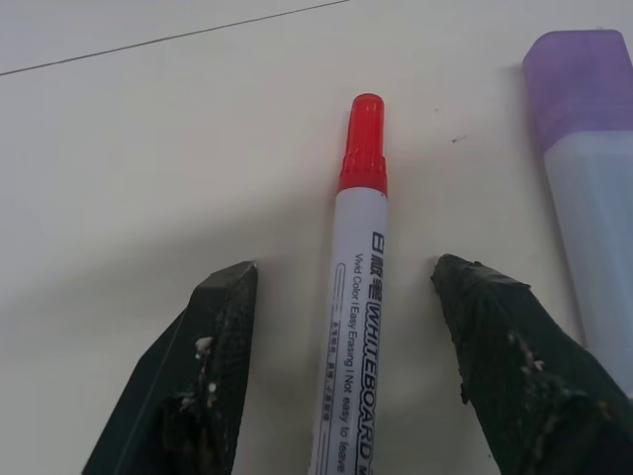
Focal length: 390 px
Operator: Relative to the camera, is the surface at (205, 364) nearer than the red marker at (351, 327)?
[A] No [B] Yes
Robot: B
